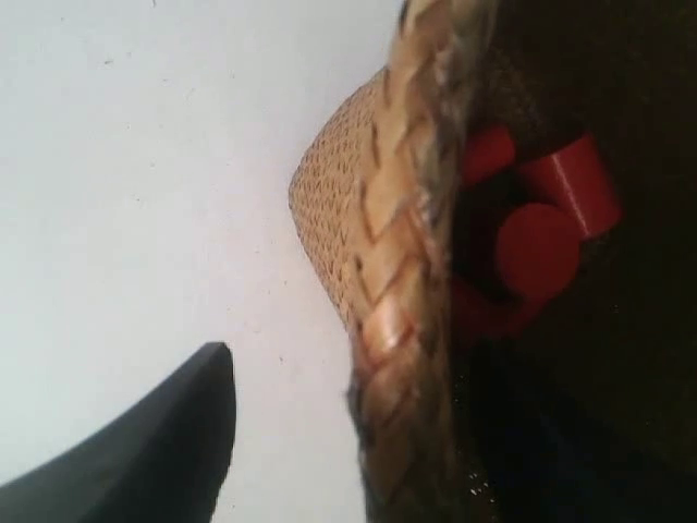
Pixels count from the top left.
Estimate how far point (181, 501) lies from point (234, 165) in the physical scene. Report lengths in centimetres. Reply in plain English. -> The estimated distance from point (181, 501) to point (234, 165) is 22.1 centimeters.
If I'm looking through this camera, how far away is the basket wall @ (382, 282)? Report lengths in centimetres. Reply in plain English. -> The z-distance from the camera to the basket wall @ (382, 282) is 6.9 centimeters.
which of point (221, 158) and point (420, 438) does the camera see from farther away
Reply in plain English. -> Of point (221, 158) and point (420, 438), the camera is farther from point (221, 158).
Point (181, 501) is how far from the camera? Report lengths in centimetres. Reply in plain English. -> Point (181, 501) lies at roughly 8.7 centimeters from the camera.
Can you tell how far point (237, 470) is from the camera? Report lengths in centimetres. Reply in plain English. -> The range from the camera to point (237, 470) is 28.9 centimeters.
